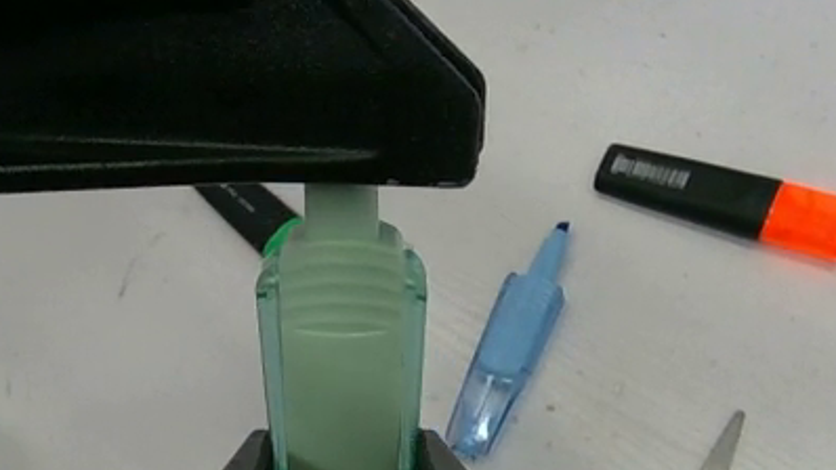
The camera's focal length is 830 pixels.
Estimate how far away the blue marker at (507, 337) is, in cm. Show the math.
Real span ≈ 2.5 cm
Endpoints: (486, 329), (541, 350)
Span in pixels = √((541 − 486)² + (350 − 329)²) = 59 px
Depth = focal length × real span ÷ span in pixels = 830 × 2.5 ÷ 59 = 35.2 cm
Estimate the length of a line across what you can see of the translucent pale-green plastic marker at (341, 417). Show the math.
Real span ≈ 2.4 cm
Endpoints: (269, 417), (416, 417)
Span in pixels = 416 − 269 = 147 px
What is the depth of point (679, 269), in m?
0.350
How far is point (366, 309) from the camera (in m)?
0.123
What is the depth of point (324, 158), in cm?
10.8
